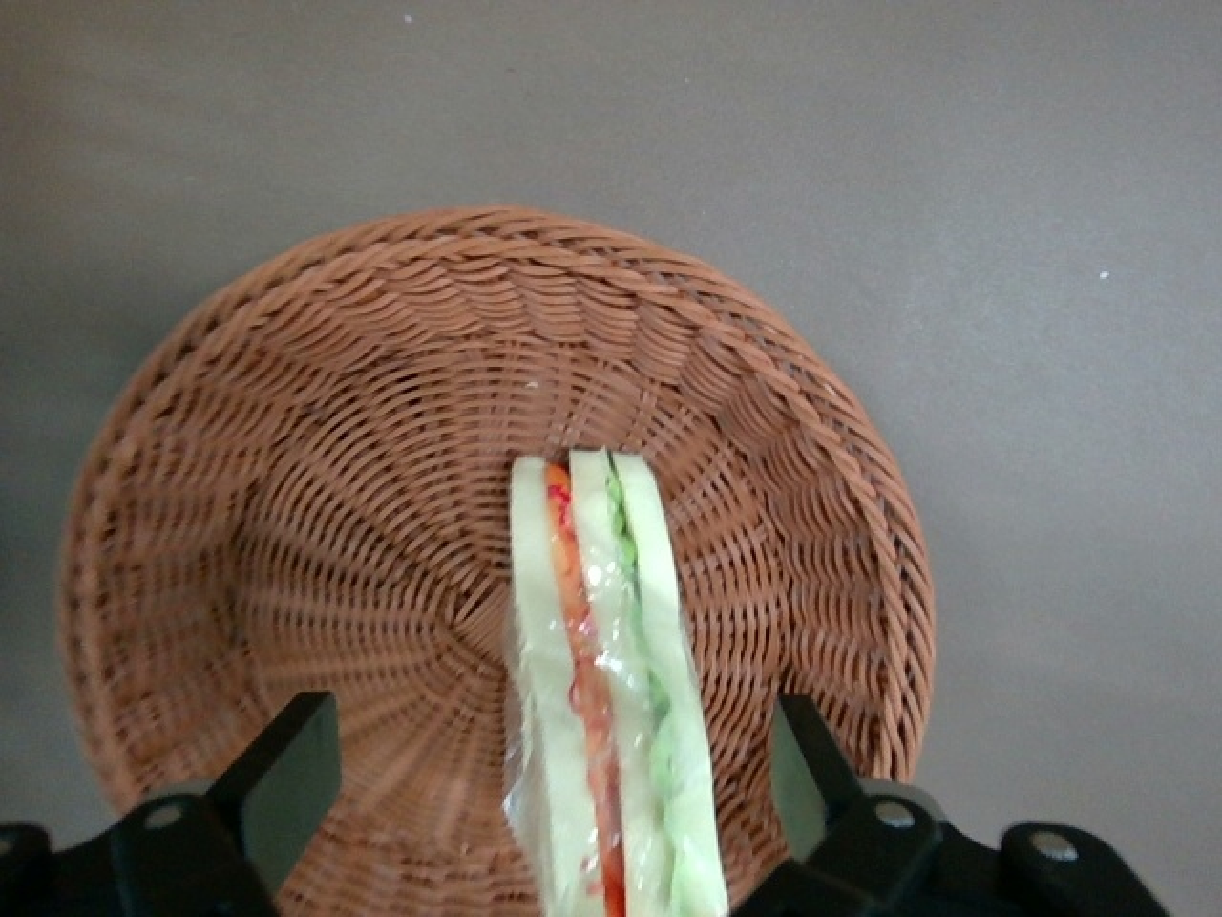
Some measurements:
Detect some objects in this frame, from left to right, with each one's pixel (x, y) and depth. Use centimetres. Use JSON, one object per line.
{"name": "brown wicker basket", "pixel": [304, 486], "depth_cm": 27.8}
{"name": "wrapped sandwich", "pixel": [611, 809], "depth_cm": 19.1}

